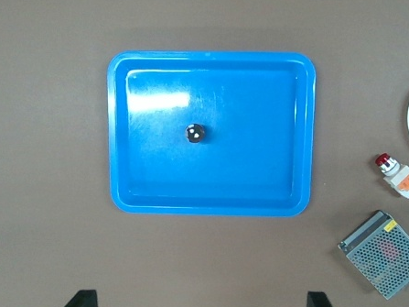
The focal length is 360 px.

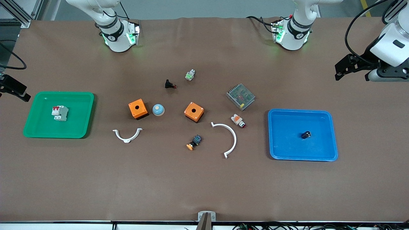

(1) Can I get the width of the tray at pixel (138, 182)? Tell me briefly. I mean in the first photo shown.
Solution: Just about 33.7 cm.
